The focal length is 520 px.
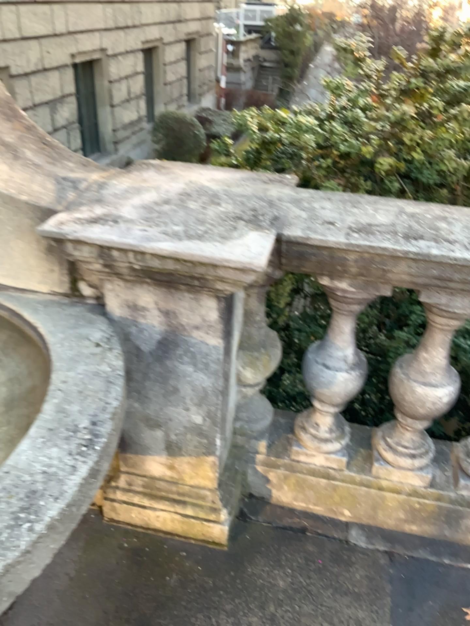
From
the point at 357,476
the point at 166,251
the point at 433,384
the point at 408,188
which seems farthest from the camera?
the point at 408,188

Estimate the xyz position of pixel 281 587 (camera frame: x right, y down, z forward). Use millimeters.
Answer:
(145, 856, 1594)

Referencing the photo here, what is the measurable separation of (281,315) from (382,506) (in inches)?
37.1

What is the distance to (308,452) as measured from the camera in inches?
69.3

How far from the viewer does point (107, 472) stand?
1.71 m

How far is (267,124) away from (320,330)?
3.19 feet

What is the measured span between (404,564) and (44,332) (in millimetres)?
1332

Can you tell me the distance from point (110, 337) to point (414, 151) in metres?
1.40

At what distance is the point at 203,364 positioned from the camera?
1.42m

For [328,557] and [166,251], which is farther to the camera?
[328,557]

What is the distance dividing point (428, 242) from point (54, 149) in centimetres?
112

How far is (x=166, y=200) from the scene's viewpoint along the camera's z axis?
4.46ft

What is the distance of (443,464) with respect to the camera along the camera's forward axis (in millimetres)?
1701

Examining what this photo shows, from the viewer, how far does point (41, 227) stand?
1258 millimetres

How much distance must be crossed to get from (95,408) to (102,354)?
179 mm

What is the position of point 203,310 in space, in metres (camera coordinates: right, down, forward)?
(-0.08, 0.01, 1.33)

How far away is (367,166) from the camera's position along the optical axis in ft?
7.28

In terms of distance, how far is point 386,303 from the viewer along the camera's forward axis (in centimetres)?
257

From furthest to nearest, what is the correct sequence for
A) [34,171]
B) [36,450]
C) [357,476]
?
[357,476]
[34,171]
[36,450]

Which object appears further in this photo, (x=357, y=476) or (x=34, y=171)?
(x=357, y=476)

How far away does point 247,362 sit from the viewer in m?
1.58

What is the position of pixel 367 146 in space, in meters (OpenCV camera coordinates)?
(0.52, -0.62, 2.03)
